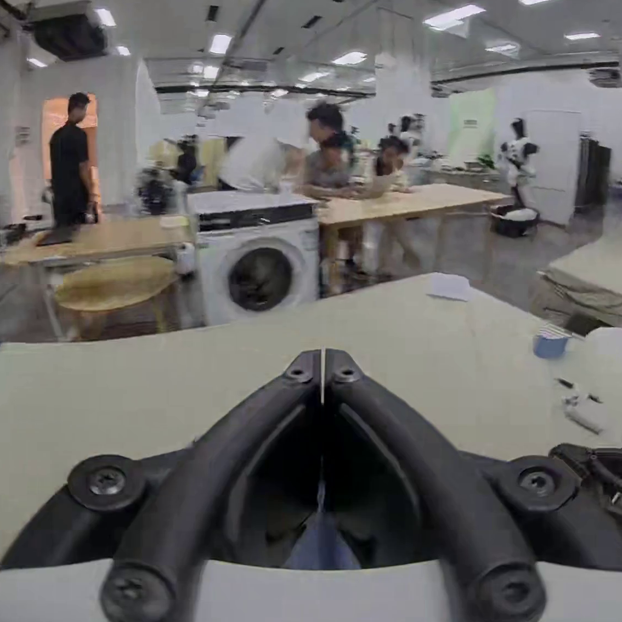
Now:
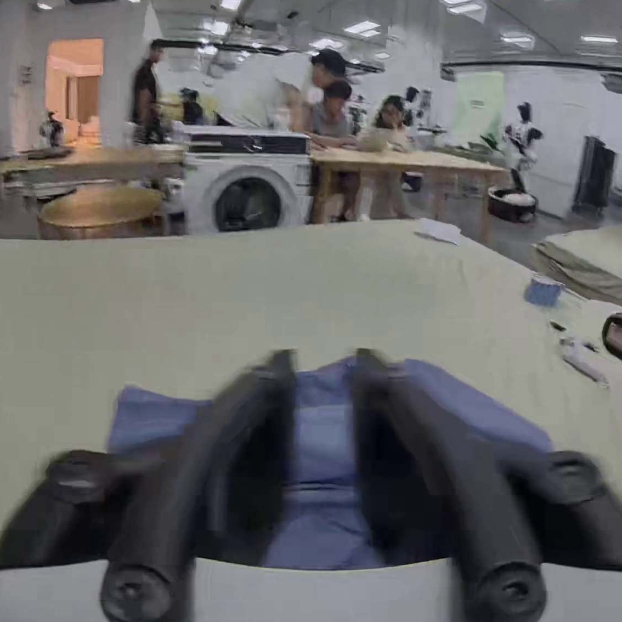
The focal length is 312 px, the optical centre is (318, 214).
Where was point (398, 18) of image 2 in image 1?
[385, 44]
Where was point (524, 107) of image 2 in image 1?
[517, 124]
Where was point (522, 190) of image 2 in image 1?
[523, 205]
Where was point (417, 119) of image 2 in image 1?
[414, 148]
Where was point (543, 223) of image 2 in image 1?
[546, 234]
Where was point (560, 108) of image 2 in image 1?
[551, 114]
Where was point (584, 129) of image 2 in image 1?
[577, 130]
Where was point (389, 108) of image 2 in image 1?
[387, 150]
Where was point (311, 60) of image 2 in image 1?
[308, 115]
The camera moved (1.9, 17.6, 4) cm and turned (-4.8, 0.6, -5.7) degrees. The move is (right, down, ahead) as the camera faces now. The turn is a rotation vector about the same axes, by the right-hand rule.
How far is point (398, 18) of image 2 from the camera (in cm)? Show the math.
Match in image 1: (385, 44)
Lens distortion: too large to triangulate
Estimated depth: about 601.8 cm
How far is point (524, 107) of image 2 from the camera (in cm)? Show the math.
Match in image 1: (517, 124)
Lens distortion: too large to triangulate
Estimated depth: about 330.2 cm
